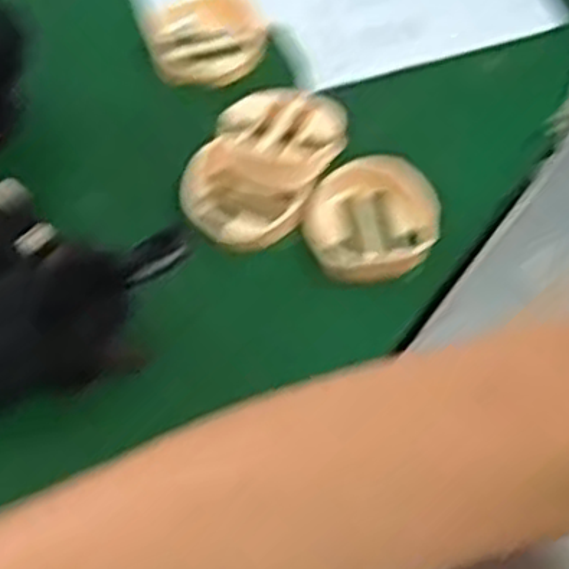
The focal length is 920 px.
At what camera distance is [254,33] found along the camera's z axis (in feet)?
1.650

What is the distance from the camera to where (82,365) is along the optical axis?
0.403m

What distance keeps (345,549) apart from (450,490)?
0.037m

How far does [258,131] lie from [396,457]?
241 mm

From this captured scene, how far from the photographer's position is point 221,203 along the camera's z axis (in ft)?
1.480

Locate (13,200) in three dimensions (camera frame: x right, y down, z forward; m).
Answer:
(-0.128, -0.039, 0.432)

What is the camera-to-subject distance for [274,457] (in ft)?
0.911

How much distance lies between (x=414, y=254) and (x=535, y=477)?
0.184m

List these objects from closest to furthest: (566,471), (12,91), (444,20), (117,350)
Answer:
(566,471) → (117,350) → (12,91) → (444,20)

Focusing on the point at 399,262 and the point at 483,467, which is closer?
the point at 483,467

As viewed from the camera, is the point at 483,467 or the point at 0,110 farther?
the point at 0,110

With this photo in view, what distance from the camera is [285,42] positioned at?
0.507m

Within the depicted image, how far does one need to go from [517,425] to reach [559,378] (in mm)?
18

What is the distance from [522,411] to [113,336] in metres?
0.208

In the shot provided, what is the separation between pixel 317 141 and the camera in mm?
436

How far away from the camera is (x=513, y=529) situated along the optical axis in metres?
0.259

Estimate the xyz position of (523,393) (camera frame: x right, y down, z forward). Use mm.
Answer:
(67, 31, 261)

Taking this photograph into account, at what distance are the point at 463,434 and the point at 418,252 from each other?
6.89 inches

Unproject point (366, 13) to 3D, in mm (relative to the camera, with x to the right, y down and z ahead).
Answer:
(45, -149, 529)

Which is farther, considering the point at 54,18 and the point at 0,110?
the point at 54,18

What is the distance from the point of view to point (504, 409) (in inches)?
10.25

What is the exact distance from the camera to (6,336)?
38.0 cm

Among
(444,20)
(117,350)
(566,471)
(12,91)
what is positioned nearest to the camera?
(566,471)
